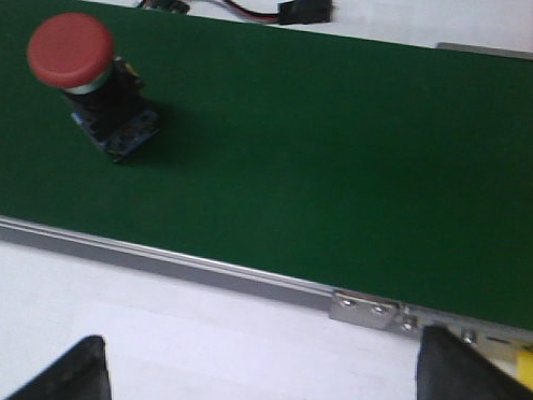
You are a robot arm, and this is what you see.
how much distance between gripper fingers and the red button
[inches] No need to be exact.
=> 7in
